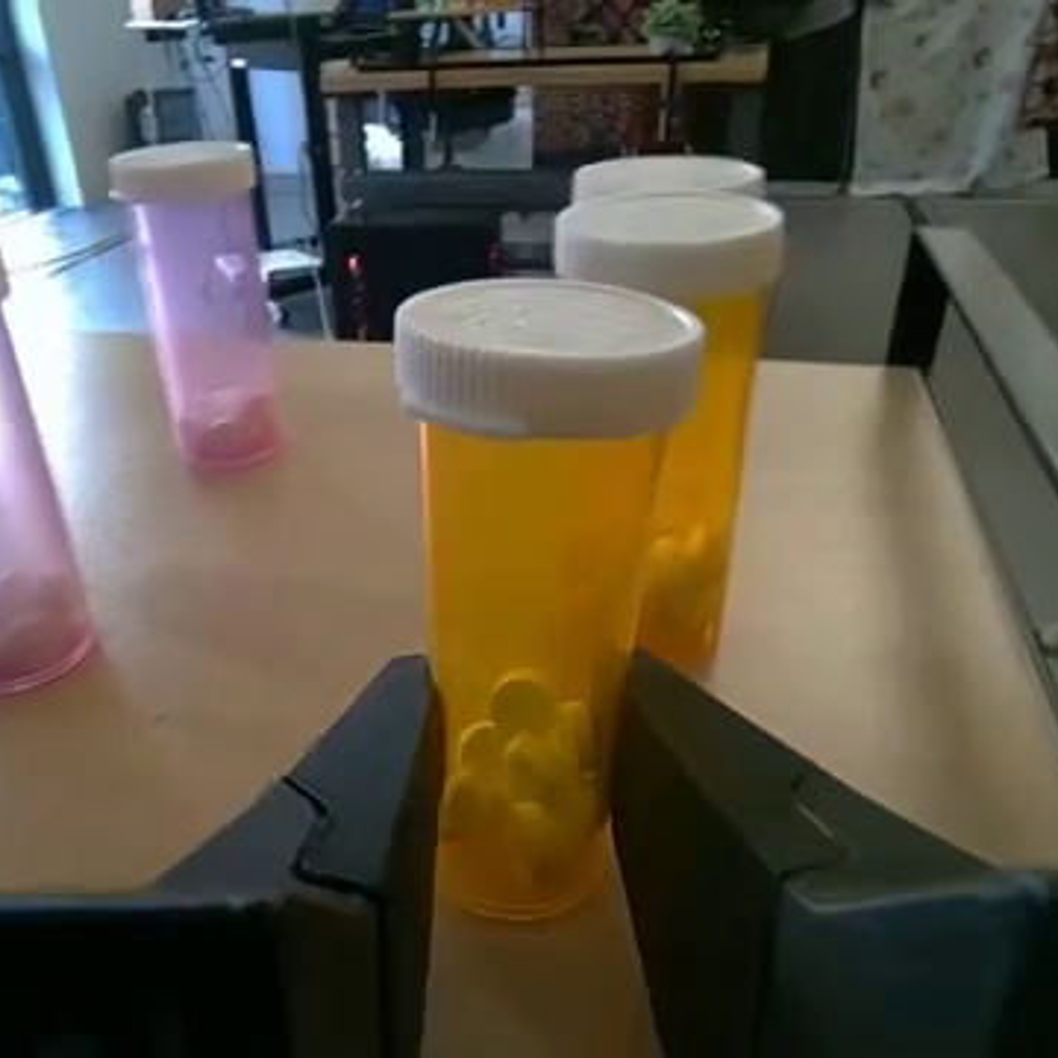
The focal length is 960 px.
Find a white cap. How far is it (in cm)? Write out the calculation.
Location: (536, 357)
Edge pixels: (395, 358), (697, 358)
Span in the image = 697 - 395 = 302 px
True span ≈ 2.5 cm
Distance from the camera = focal length · true span / span in the image = 960 · 2.5 / 302 = 7.9 cm
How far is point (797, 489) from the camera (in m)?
0.181
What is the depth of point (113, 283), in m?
3.913
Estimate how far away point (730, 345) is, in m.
0.109
